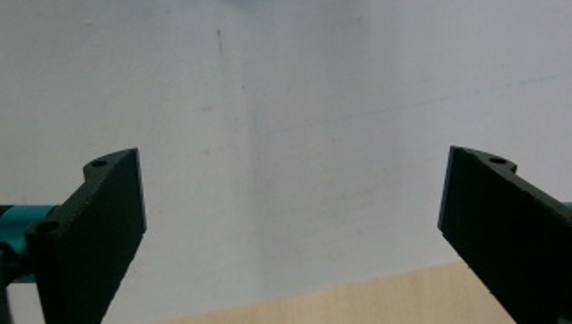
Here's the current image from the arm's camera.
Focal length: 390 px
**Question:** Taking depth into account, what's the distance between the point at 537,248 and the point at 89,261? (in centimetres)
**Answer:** 8.4

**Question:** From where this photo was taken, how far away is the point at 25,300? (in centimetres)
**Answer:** 24.3

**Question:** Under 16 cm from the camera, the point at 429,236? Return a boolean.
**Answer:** false

